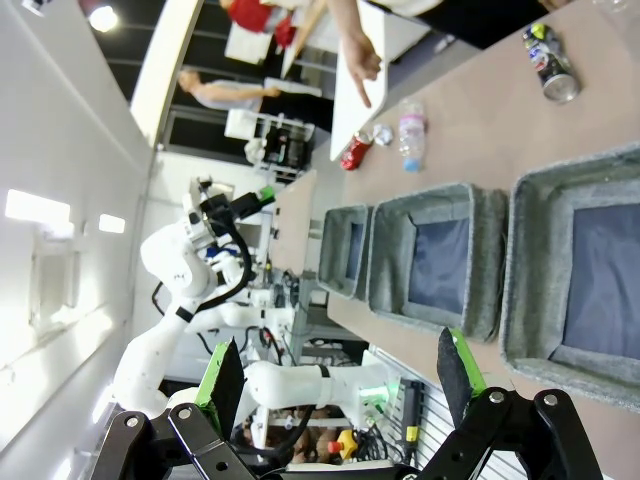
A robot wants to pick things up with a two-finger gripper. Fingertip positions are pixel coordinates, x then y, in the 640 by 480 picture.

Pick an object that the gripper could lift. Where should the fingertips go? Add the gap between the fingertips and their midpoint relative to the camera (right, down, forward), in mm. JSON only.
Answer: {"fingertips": [[532, 77], [571, 44]], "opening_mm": 84, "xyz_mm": [320, -257, 380]}

